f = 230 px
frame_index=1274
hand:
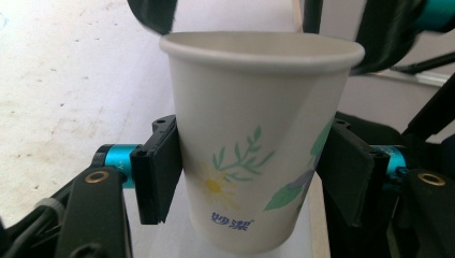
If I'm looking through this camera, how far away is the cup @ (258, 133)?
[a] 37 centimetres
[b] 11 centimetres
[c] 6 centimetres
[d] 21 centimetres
[c]

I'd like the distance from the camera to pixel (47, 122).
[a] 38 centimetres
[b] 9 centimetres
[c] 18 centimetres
[c]

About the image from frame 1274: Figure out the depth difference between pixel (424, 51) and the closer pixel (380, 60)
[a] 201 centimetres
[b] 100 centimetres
[b]

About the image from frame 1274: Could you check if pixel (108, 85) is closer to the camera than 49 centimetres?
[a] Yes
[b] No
[a]

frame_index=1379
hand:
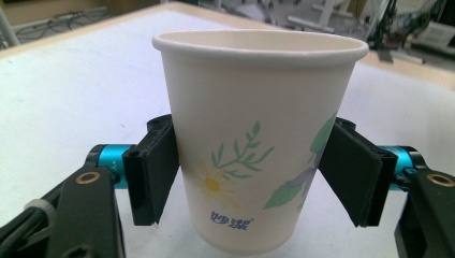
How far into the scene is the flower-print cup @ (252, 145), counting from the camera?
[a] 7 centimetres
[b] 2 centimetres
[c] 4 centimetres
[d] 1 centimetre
[a]

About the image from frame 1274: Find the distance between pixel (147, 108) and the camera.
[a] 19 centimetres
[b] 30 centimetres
[a]

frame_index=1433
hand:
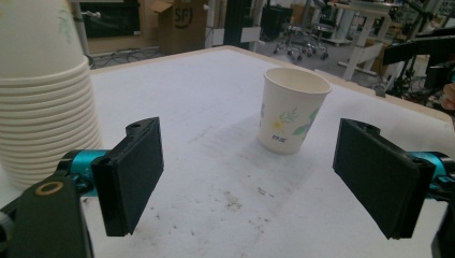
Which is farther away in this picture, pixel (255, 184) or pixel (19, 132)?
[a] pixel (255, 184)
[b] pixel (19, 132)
[a]

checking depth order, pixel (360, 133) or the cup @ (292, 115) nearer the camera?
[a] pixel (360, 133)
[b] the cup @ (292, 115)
[a]

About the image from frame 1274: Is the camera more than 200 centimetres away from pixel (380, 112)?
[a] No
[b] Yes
[a]

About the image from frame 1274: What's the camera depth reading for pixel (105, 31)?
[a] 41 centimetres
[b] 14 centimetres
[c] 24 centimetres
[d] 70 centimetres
[c]

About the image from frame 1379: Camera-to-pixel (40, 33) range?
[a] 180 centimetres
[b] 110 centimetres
[a]

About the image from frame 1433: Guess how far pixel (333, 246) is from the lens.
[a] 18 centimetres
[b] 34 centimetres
[a]

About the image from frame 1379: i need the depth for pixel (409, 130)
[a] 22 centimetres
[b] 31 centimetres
[a]

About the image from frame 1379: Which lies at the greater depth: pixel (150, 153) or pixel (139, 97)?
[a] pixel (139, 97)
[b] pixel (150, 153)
[a]

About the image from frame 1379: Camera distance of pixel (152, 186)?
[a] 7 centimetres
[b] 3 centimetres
[a]

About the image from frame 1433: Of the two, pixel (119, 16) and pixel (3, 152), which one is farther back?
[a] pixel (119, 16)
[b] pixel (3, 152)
[a]

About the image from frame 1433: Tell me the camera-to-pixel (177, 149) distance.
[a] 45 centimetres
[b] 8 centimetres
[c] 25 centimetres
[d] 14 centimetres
[c]

